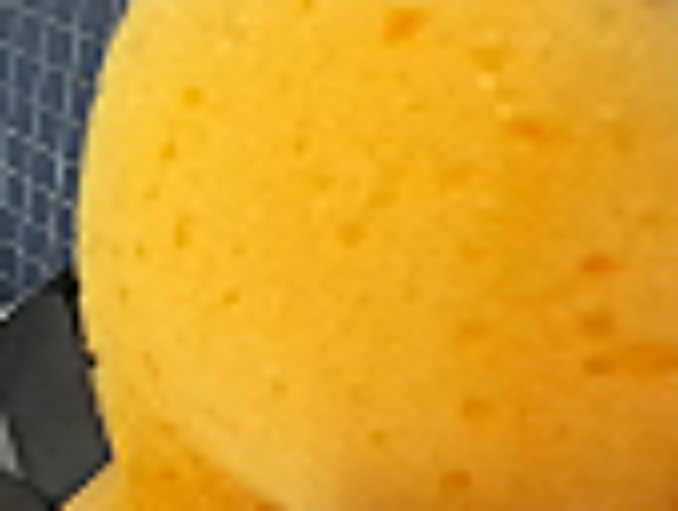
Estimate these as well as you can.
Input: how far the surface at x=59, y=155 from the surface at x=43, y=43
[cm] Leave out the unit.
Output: 13.1
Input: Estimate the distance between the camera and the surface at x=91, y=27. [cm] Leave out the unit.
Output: 72.7
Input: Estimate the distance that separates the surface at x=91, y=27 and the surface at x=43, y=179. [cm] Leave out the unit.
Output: 20.6
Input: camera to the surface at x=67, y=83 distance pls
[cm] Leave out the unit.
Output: 76.5
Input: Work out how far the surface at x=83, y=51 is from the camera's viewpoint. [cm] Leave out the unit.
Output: 74.0
